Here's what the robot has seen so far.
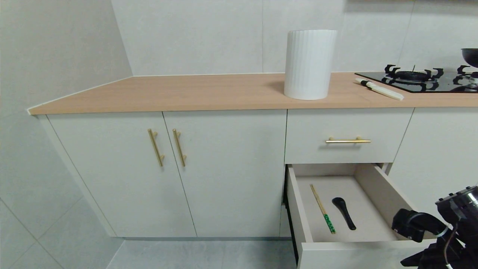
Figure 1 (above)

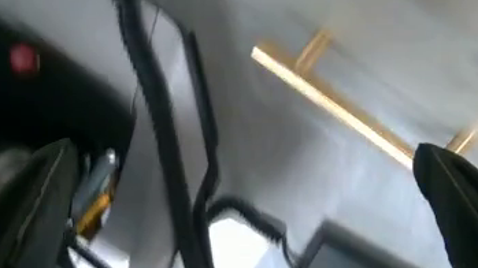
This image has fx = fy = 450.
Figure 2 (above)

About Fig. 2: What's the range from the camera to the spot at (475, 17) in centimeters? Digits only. 32.9
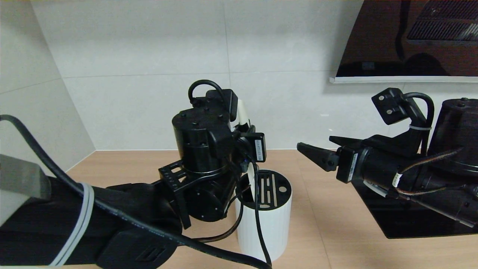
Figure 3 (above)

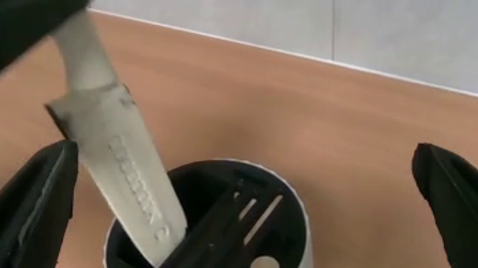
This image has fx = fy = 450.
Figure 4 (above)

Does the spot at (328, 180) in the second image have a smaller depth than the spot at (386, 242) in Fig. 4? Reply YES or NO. NO.
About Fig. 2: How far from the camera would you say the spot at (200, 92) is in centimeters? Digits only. 49.3
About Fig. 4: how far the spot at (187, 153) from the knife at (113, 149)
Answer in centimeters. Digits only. 38.8
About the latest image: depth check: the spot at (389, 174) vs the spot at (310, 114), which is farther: spot at (310, 114)
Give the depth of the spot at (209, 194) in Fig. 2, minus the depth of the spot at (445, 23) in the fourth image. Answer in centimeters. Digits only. -9.3
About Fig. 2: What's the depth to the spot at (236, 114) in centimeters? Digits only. 73.7
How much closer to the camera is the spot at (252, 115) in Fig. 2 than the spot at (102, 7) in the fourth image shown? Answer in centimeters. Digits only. 32.1
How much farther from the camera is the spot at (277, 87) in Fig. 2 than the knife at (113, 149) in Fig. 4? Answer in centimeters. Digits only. 43.1
